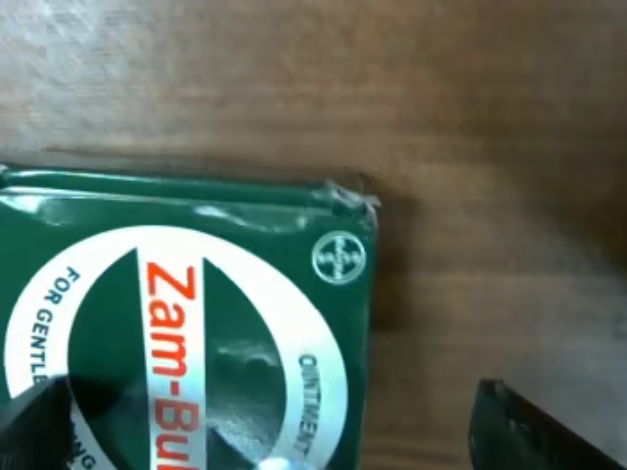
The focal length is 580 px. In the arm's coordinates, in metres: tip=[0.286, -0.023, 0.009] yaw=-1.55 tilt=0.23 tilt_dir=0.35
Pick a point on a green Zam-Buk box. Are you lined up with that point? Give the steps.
Green Zam-Buk box: at (172, 326)
Going straight down, the gripper lands at: (270, 407)
Offset right in the picture ≈ -0.016 m
Offset up in the picture ≈ 0.014 m
Picture right, in the arm's axes = (cos(yaw), sin(yaw)) = (cos(-1.55), sin(-1.55)) = (0.021, -1.000)
Picture up, in the arm's axes = (-sin(yaw), cos(yaw)) = (1.000, 0.021)
Move = offset right × picture right + offset up × picture up = -0.016 × (0.021, -1.000) + 0.014 × (1.000, 0.021) = (0.014, 0.016) m
New position = tip + move = (0.286, -0.023) + (0.014, 0.016) = (0.300, -0.007) m
Distance to move = √(0.014² + 0.016²) = 0.021 m
Lined up (within 0.02 m)? 0.021 ≥ 0.02, so no
